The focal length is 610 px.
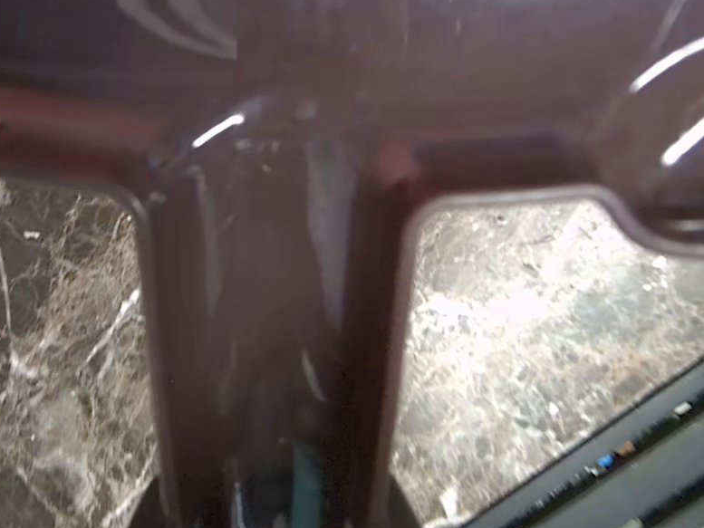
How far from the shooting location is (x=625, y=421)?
0.313 metres

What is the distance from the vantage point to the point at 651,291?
0.294 metres

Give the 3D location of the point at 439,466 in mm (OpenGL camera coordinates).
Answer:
(40, -91, -329)

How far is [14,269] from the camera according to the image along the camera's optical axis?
12.86 inches

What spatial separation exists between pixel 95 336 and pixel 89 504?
0.320 feet

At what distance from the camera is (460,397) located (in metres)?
0.318

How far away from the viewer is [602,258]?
11.51 inches

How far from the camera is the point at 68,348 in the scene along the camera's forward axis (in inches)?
13.22

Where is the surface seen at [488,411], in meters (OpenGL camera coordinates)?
(0.063, -0.063, -0.319)

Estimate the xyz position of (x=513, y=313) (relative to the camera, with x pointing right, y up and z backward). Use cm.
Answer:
(7.2, -1.9, -30.3)

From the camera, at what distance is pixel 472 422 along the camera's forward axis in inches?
12.64

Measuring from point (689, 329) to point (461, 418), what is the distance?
10.7 centimetres

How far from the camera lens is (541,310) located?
302mm

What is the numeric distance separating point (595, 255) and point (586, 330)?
3.3 centimetres

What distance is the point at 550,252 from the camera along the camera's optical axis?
294mm
